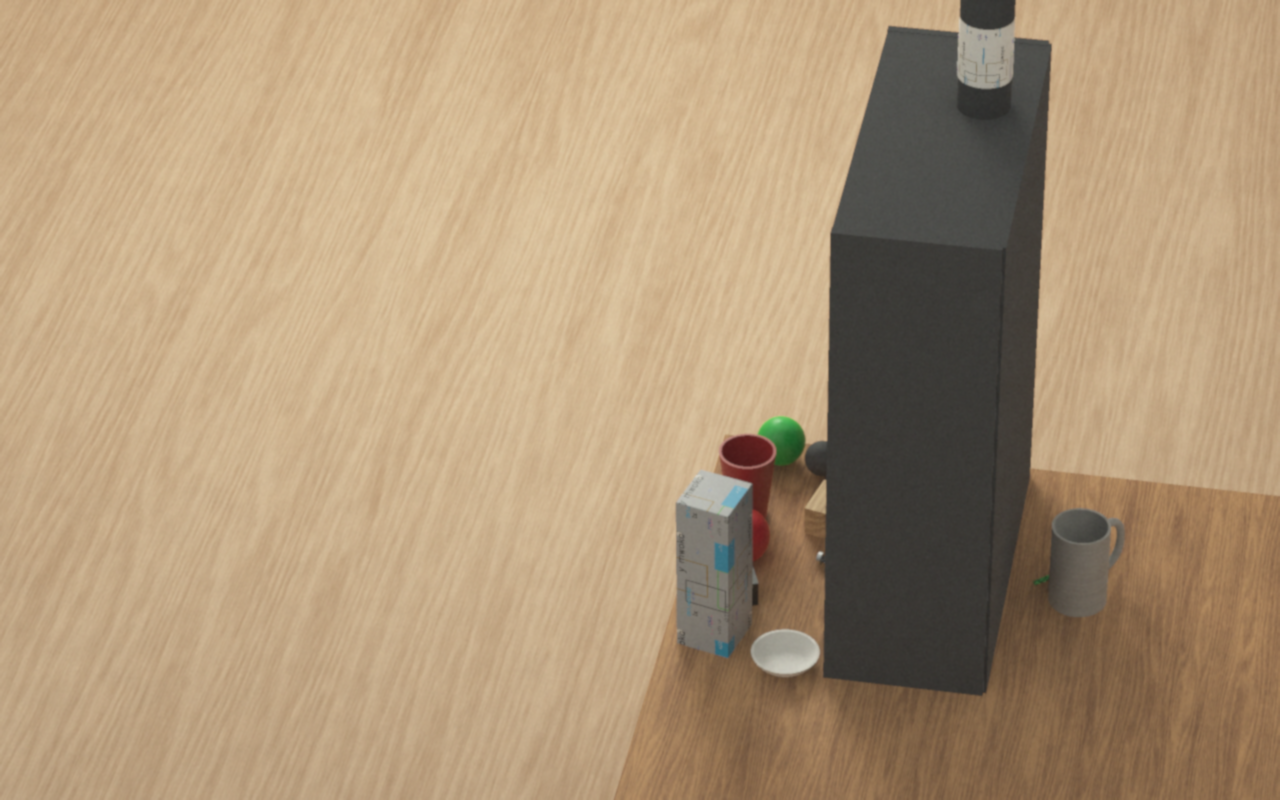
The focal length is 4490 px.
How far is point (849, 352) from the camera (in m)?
4.797
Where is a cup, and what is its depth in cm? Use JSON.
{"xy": [750, 465], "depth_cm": 530.7}
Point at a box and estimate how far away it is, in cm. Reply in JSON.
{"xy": [714, 563], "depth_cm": 503.0}
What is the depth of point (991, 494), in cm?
487.5
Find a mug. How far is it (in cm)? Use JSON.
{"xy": [1082, 560], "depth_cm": 510.6}
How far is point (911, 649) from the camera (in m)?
5.026
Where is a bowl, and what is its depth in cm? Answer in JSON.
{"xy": [785, 652], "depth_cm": 510.6}
